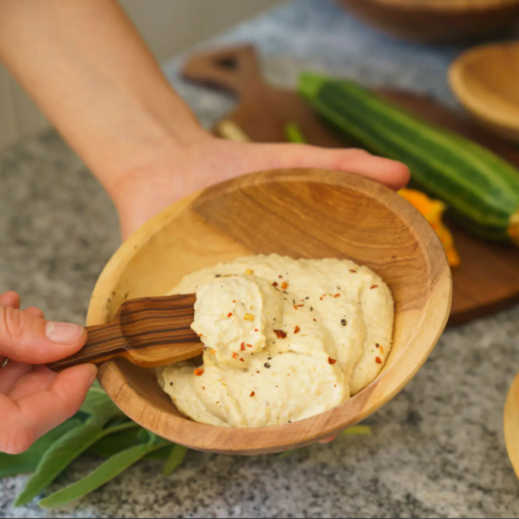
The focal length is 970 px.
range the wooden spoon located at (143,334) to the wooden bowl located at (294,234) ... 10 centimeters
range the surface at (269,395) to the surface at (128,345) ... 7 centimeters
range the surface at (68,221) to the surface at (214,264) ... 18 centimeters
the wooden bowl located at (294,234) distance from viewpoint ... 48 centimeters
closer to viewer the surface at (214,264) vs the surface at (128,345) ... The surface at (128,345)
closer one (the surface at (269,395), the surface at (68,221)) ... The surface at (269,395)
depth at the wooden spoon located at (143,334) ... 43 centimeters
